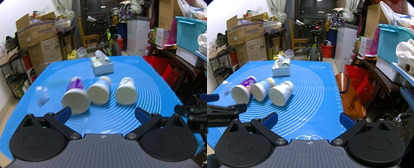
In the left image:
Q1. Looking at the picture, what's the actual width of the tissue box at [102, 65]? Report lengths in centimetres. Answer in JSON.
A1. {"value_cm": 9.2}

